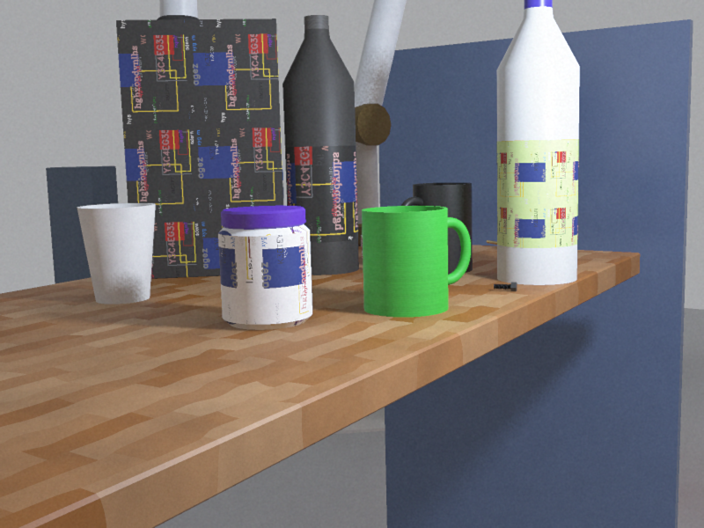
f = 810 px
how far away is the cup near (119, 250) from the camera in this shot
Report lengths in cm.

81.7 centimeters

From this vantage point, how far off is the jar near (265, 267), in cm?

67.8 centimeters

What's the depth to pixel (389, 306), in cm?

73.0 centimeters

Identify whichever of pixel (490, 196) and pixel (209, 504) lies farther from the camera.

pixel (209, 504)

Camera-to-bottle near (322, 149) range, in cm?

96.5 centimeters

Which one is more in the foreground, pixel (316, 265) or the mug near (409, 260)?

the mug near (409, 260)

